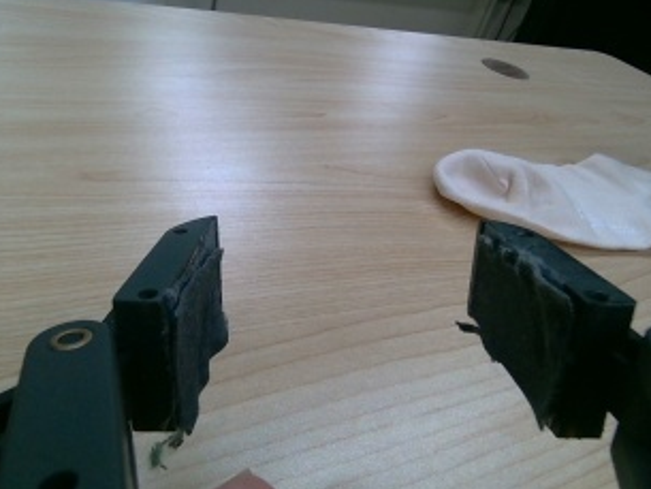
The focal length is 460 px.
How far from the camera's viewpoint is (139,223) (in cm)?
17.9

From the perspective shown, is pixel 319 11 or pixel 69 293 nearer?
pixel 69 293

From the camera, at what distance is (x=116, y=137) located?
0.217 metres

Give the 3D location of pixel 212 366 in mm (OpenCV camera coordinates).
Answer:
(-35, 37, 140)

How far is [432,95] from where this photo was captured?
362 mm

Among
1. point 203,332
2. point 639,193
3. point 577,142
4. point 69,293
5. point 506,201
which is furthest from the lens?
point 577,142

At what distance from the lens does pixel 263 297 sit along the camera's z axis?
0.166m

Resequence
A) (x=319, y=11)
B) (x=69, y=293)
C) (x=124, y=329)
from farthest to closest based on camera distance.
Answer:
(x=319, y=11) → (x=69, y=293) → (x=124, y=329)

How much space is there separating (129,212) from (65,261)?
0.111 feet

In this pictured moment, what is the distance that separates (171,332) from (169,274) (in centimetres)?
1.0

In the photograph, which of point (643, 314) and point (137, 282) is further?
point (643, 314)

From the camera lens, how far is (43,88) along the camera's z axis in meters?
0.236

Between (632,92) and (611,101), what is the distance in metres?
0.074

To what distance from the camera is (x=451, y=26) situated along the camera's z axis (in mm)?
1446

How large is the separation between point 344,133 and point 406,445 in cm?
18.9

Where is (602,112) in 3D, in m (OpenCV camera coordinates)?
(0.251, -0.120, 0.432)

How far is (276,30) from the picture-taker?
15.46 inches

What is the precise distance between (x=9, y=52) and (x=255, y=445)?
26.7 cm

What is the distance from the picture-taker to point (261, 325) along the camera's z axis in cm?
15.6

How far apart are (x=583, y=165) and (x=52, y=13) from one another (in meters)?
0.379

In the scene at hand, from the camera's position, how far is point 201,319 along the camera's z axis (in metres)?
0.087

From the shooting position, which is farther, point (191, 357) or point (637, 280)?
point (637, 280)

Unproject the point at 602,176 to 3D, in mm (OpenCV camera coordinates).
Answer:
(181, -45, 312)
